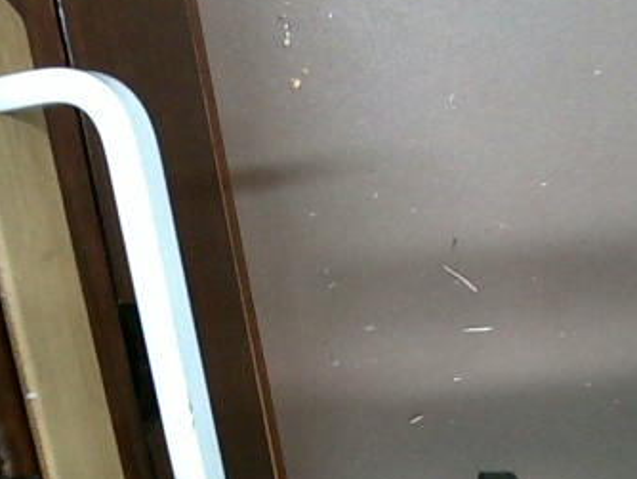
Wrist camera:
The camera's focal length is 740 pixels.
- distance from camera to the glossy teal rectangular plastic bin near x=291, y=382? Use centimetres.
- No glossy teal rectangular plastic bin visible
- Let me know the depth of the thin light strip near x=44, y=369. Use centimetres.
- 15.9 centimetres
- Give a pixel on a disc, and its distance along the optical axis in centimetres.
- Disc not found
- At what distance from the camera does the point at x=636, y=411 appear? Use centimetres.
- 29.7 centimetres
